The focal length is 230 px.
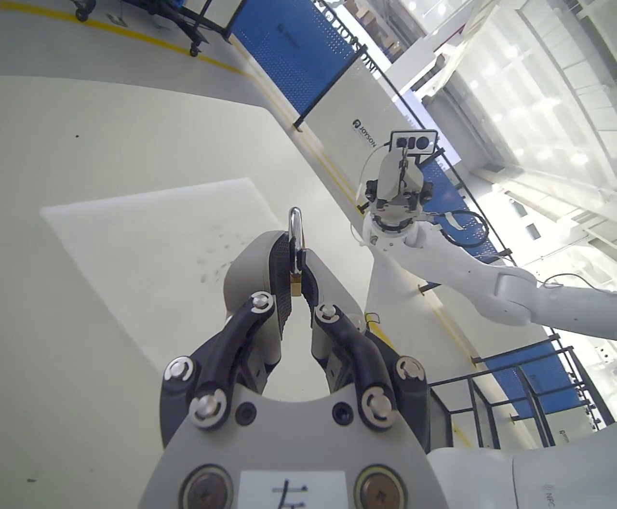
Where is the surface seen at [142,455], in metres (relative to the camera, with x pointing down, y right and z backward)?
(0.155, -0.122, -0.164)

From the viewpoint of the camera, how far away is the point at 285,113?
284.4 centimetres

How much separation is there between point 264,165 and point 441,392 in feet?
8.153

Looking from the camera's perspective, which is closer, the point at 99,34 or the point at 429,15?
the point at 99,34

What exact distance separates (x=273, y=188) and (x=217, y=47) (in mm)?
2976

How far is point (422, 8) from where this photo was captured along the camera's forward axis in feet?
12.481

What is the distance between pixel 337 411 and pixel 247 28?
3607 millimetres

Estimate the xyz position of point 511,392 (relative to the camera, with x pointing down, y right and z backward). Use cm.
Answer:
(191.3, 294.3, -295.7)

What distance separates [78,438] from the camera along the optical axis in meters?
0.143

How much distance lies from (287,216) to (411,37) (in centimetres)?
578.4

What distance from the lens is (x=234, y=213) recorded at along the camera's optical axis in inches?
14.13

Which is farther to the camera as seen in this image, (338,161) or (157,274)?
(338,161)

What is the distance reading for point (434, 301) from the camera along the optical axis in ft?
10.440

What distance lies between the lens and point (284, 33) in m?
2.367

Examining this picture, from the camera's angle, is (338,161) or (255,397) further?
(338,161)

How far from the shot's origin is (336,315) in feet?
0.287

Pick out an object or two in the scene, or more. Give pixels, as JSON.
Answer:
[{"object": "lock", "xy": [294, 231]}]

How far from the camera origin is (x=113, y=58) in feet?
4.313
